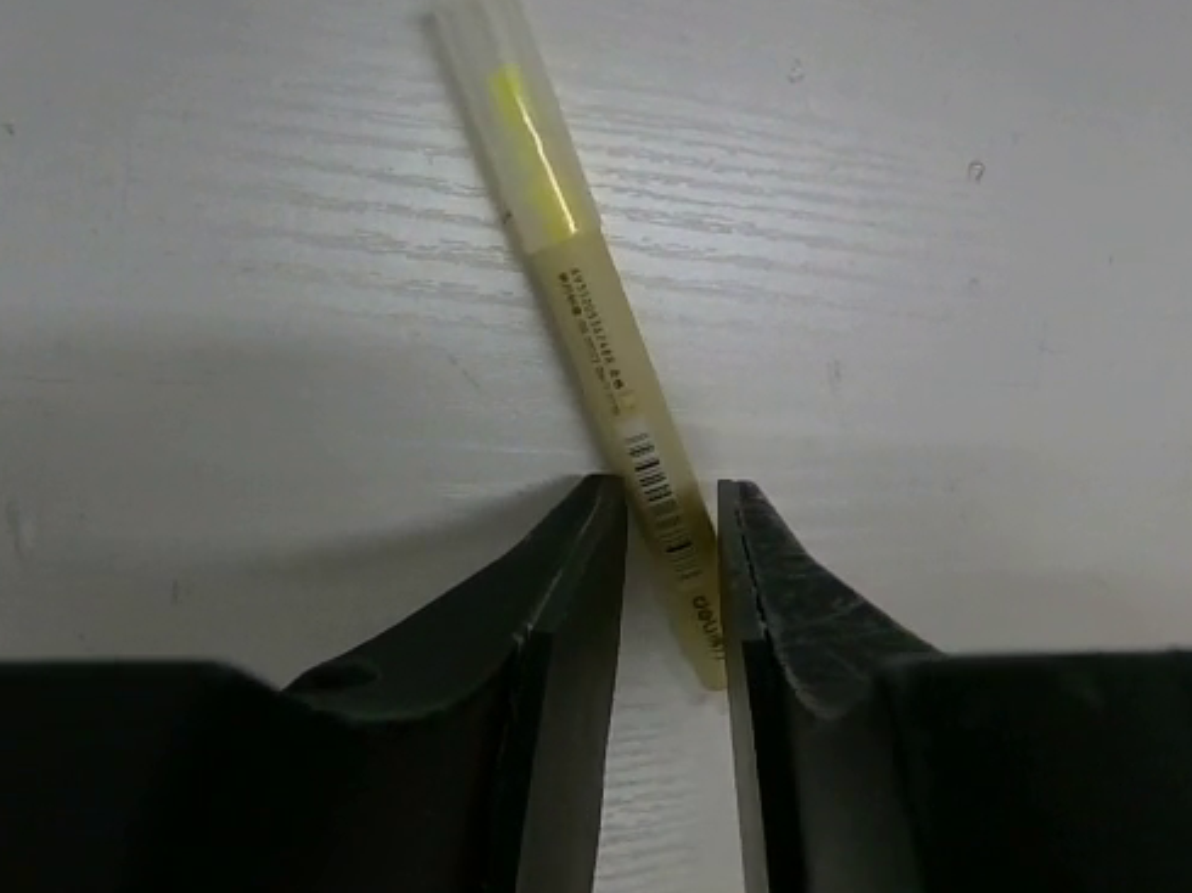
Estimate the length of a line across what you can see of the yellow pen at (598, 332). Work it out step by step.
Actual size: about 1.1 cm
Opposite edges: (564, 345), (633, 320)
Size in pixels = sqrt((633 - 564)^2 + (345 - 320)^2) = 73 px
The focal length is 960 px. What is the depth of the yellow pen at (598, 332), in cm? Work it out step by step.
Depth = focal length * actual size / size in pixels = 960 * 1.1 / 73 = 14.5 cm
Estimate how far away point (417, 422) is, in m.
0.14
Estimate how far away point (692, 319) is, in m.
0.15
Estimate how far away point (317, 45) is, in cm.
13.1
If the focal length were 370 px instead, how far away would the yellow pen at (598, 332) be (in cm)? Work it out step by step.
Depth = focal length * actual size / size in pixels = 370 * 1.1 / 73 = 5.6 cm
